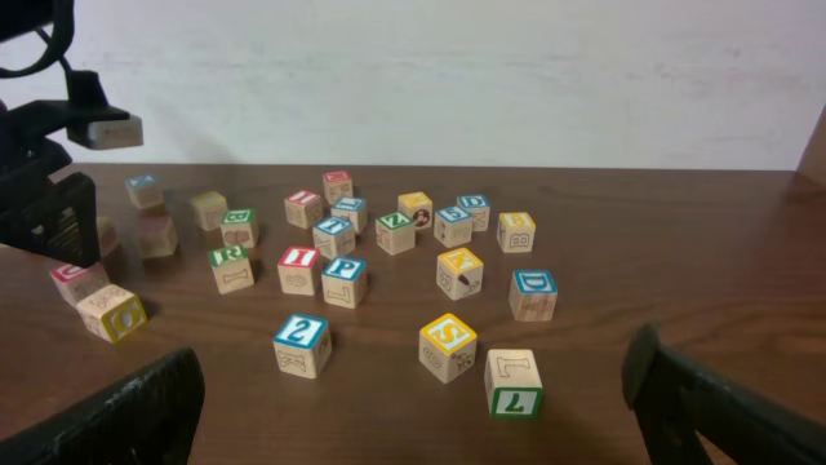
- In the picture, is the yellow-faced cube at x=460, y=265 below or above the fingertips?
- The yellow-faced cube at x=460, y=265 appears above the fingertips in the picture.
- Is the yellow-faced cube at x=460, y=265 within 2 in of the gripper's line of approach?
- no
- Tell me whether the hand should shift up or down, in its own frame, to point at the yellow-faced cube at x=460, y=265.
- The gripper should go down.
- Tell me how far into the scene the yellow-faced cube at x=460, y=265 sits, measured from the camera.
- 13.9 in from the camera.
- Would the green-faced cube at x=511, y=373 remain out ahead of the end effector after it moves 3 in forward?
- yes
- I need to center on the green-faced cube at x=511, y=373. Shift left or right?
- Easy: right.
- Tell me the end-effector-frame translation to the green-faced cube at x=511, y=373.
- The gripper should go 2.5 in to the right, 4.6 in down and 5.0 in forward.
